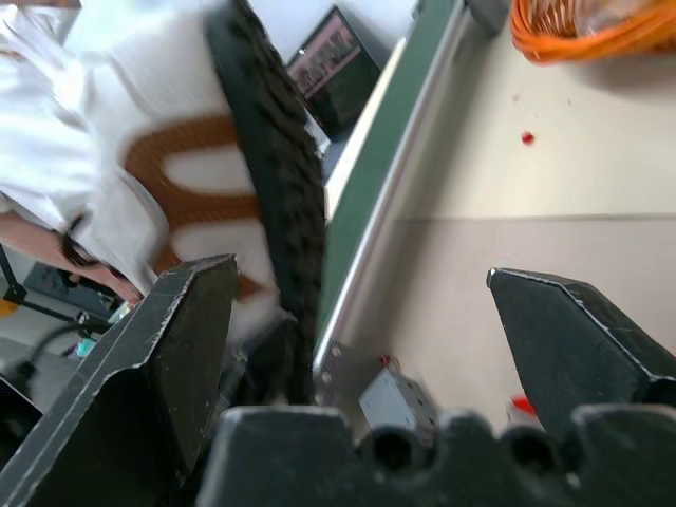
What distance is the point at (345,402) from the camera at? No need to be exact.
35 centimeters.
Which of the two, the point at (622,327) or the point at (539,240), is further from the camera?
The point at (539,240).
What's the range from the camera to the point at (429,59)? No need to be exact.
45 centimeters.
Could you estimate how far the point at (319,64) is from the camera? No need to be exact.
94 centimeters.
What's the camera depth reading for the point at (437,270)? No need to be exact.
38 centimeters.
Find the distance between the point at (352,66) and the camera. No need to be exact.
87 centimeters.
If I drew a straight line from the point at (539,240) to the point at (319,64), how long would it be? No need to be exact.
78 centimeters.
